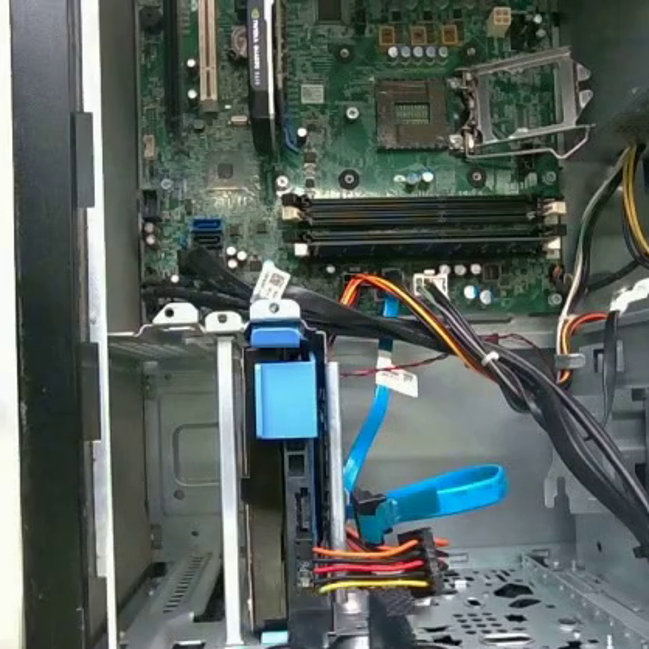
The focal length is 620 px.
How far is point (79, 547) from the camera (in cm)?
19.4
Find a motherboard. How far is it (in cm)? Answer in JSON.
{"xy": [334, 140], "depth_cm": 35.8}
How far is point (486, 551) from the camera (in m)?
0.372
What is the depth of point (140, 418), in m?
0.351
